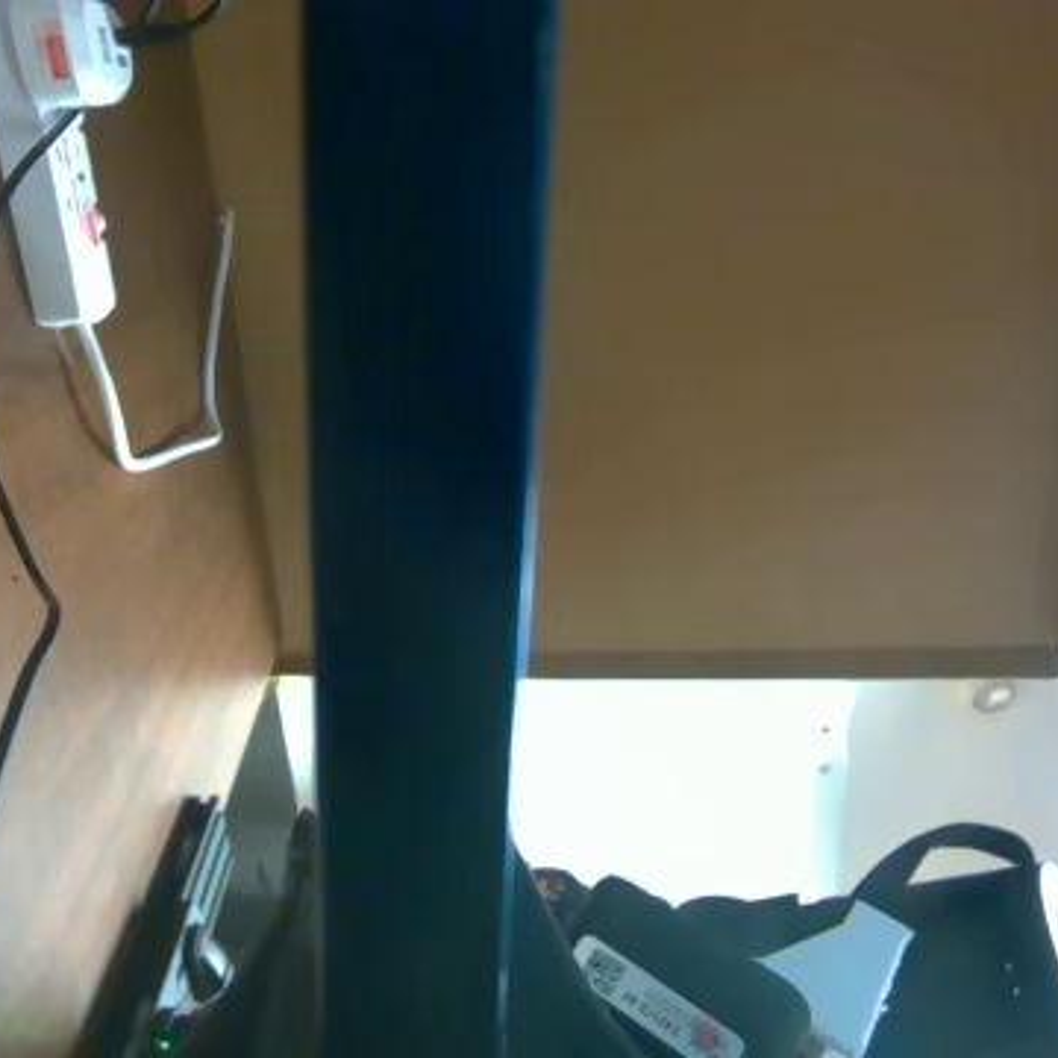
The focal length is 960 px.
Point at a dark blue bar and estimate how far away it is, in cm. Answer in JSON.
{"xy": [421, 72], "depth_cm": 5.0}
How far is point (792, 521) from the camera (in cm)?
87.9
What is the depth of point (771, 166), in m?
0.781
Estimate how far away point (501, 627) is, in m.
0.060
